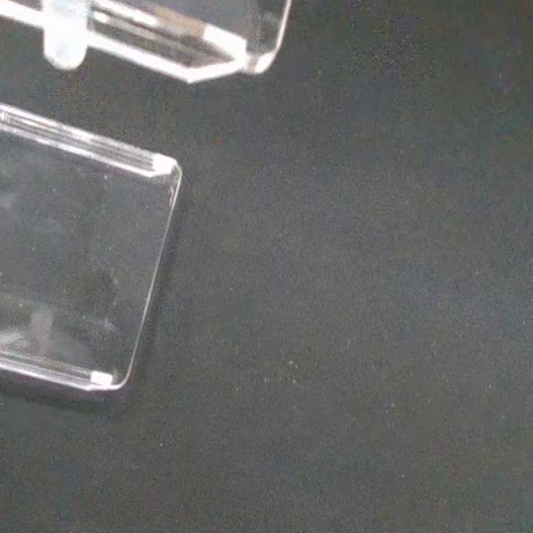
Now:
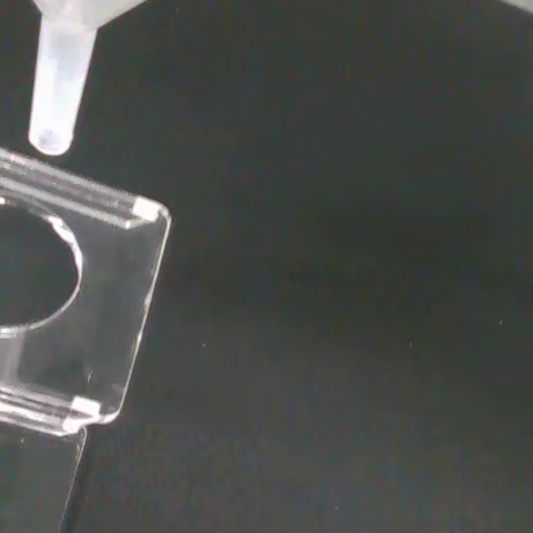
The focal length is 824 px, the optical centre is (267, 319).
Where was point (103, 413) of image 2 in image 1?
[252, 51]
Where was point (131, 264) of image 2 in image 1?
out of view
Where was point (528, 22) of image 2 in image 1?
out of view
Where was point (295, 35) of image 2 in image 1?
out of view
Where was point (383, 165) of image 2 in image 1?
out of view
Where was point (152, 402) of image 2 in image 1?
[257, 141]
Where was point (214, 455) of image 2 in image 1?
[332, 208]
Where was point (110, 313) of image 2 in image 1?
out of view
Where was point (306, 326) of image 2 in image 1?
[445, 57]
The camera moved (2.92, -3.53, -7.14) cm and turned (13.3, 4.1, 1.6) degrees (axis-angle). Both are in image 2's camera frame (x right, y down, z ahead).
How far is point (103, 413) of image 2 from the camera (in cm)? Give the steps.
Same point in image 1: (252, 51)
Lens distortion: small
Without the rotation = (252, 51) rotated by (-13.3, -4.1, -1.6) degrees = (190, 252)
Disparity in y = 252 − 413 = -161 px
Pixels from centre = 252 − 319 = -67 px
Depth = (focal length × move down − pixels from centre × move ahead) / disparity = (824 × (-3.53) − (-67) × (-7.14)) / (-161) = (-2908.72 − 478.38) / (-161) = -3387.1 / (-161) = 21.0 cm
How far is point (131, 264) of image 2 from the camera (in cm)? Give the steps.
Same point in image 1: out of view, so can't triangulate
Estimated depth ≈ 23.8 cm
